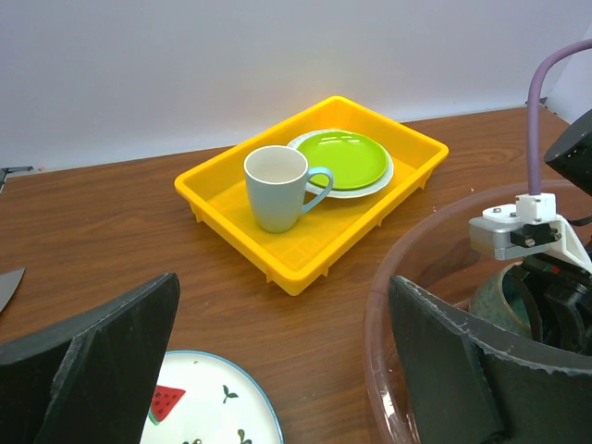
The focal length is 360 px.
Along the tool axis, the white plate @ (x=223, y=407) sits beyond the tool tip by 1.4 cm.
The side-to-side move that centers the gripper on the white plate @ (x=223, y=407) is 6.3 cm to the left.
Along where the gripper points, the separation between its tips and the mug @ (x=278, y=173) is 30.6 cm.
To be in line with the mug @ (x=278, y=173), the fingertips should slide 2.2 cm to the left.
